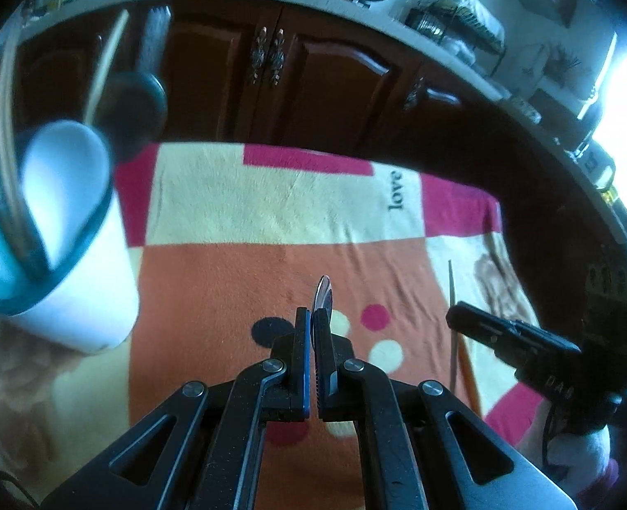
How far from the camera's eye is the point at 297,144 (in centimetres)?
68.6

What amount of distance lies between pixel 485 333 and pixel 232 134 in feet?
2.25

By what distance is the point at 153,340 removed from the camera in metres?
0.17

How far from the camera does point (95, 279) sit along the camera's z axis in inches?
3.68

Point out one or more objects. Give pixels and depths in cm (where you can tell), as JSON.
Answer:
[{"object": "metal spoon", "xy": [324, 296]}, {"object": "patchwork fleece blanket", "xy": [271, 218], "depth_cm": 25.9}, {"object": "chopstick", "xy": [452, 287], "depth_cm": 30.5}, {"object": "white cup", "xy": [86, 283]}]

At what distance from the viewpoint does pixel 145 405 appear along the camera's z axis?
0.13 meters

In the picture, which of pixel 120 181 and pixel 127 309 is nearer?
pixel 127 309

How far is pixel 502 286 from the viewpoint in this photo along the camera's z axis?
0.34 m

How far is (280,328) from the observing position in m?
0.21

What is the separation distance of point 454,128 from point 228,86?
743 millimetres

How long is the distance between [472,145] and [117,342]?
3.588ft

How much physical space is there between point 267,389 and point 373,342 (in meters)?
0.17

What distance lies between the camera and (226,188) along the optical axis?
0.24 metres

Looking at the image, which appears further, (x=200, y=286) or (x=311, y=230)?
(x=311, y=230)

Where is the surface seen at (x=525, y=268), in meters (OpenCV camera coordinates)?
(0.479, 0.029, 0.426)

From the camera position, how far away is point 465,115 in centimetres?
67.4

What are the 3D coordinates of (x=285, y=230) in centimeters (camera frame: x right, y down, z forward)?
(-2.9, -2.6, 26.3)

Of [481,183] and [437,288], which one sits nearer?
[437,288]
